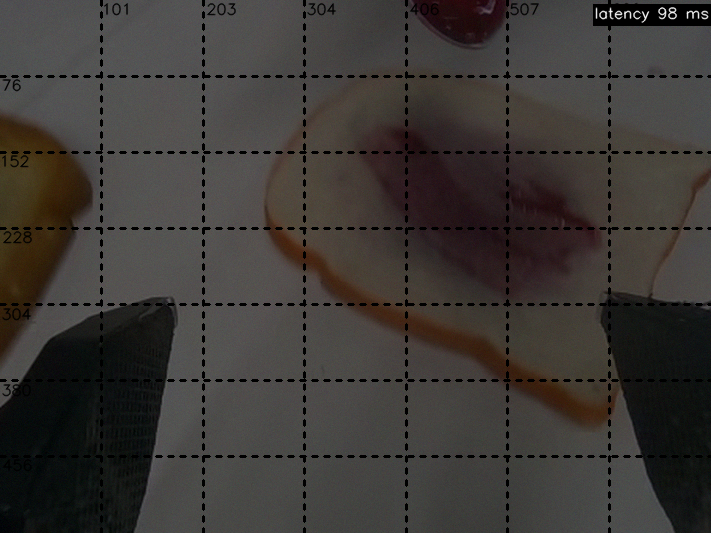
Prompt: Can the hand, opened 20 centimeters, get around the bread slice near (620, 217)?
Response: Yes

